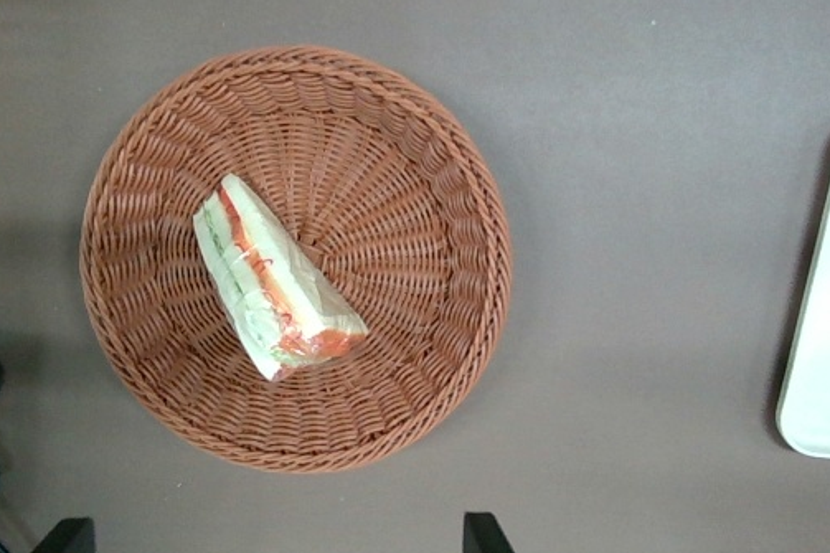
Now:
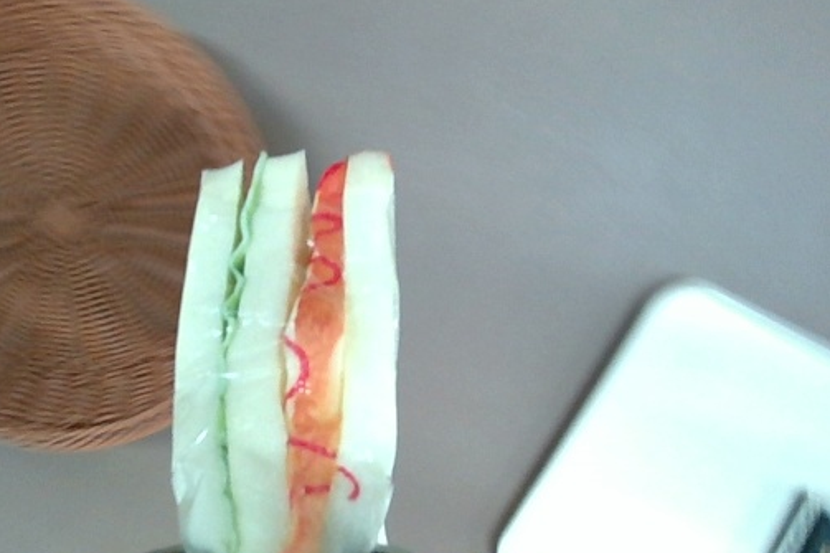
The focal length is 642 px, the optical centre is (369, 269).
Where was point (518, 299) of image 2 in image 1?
[710, 185]
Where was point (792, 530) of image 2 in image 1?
out of view
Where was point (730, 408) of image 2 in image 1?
out of view
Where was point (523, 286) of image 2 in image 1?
[711, 172]
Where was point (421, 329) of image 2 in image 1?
[632, 245]
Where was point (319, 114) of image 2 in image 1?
[480, 90]
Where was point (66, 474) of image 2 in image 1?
[358, 495]
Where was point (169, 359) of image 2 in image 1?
[425, 350]
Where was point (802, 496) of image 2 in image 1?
out of view
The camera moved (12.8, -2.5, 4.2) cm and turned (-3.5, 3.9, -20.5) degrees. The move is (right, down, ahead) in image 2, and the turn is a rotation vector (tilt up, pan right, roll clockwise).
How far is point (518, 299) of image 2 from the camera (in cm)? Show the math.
In image 1: (710, 185)
Lens distortion: small
With the camera's turn undone = (710, 185) rotated by (3.5, -3.9, 20.5) degrees = (672, 263)
Disparity in x = 672 - 518 = 154 px
Pixels from centre = 672 - 369 = 303 px
Depth = (focal length * move right - pixels from centre * move ahead) / disparity = (642 * 12.8 - 303 * 4.2) / 154 = (8217.6 - 1272.6) / 154 = 6945 / 154 = 45.1 cm
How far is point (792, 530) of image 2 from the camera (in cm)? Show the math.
In image 1: out of view, so can't triangulate
Depth by eye ~ 47.3 cm
